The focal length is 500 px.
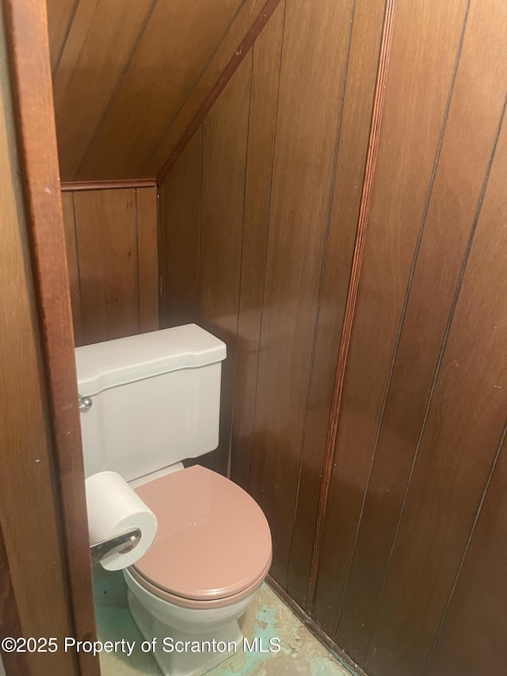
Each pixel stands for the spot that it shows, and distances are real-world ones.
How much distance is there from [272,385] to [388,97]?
0.79 metres

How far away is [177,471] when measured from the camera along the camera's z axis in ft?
4.89

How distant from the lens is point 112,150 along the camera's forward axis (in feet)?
4.65

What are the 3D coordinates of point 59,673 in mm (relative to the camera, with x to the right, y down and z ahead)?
(-230, 395, 587)

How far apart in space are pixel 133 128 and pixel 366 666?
5.33ft

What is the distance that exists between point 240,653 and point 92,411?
0.86 metres

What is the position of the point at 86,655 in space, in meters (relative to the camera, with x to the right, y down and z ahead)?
(-0.20, 0.39, 0.61)

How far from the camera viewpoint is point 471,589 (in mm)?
1067

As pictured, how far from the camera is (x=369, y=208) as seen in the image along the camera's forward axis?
105 cm

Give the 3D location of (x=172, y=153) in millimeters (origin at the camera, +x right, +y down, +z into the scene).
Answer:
(-248, -563, 1520)

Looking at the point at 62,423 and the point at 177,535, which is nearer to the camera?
the point at 62,423

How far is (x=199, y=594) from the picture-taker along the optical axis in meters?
1.14

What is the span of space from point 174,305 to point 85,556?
1249 mm

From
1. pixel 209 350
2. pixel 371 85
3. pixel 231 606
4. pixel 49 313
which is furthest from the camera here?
pixel 209 350

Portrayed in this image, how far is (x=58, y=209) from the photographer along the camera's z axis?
406 mm

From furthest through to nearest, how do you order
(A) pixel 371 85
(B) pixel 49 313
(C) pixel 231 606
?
1. (C) pixel 231 606
2. (A) pixel 371 85
3. (B) pixel 49 313

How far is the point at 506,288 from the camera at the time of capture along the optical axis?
882 mm

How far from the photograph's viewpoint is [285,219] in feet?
4.03

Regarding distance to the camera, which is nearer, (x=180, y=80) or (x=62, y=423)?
(x=62, y=423)

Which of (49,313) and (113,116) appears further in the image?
(113,116)

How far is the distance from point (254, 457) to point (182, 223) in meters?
0.77

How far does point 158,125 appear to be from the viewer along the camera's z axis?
4.57 ft

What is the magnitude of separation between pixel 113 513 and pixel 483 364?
0.71 meters
